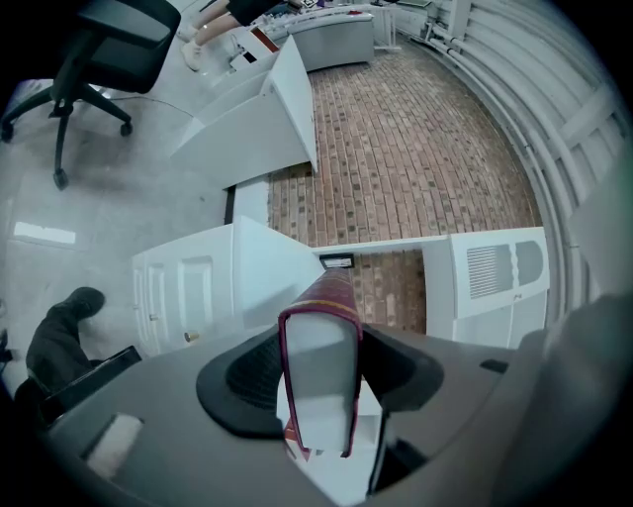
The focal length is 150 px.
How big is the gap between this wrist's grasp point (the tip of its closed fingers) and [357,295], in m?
0.735

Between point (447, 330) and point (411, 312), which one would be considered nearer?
point (447, 330)

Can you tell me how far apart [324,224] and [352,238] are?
18.4cm

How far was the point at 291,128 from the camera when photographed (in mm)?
571

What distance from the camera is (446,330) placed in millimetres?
438

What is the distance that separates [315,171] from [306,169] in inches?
2.77

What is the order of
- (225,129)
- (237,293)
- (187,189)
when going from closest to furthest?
(237,293) → (225,129) → (187,189)

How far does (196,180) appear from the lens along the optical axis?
757 mm

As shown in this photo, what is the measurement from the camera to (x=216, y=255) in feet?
0.717

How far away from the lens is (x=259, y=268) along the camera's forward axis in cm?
24.7

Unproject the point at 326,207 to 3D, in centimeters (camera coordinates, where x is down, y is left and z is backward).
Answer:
(-27.1, -4.9, -89.0)

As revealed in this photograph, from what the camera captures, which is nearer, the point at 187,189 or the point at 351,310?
the point at 351,310

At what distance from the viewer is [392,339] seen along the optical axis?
61 mm

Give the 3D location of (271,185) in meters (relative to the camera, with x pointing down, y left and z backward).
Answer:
(-0.481, 0.343, -1.008)

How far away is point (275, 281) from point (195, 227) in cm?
84.7

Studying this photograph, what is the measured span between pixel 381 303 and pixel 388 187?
673 millimetres

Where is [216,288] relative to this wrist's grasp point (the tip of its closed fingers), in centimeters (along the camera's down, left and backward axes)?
(0.6, 17.4, -10.1)

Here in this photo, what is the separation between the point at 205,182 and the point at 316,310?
1.192 meters

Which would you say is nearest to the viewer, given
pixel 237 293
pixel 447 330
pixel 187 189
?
pixel 237 293

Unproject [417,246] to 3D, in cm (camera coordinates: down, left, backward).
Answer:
(-2.5, -42.7, -57.8)

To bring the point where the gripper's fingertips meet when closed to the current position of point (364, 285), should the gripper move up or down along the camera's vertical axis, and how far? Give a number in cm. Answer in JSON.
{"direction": "down", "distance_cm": 13.1}

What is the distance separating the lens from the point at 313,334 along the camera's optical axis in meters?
0.075

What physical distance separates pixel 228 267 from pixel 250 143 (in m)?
0.745

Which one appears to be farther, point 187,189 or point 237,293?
point 187,189

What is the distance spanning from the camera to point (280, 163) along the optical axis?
0.817 m

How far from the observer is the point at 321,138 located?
0.959 metres

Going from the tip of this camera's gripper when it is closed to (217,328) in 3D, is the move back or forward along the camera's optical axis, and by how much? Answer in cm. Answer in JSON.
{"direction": "forward", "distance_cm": 9.4}
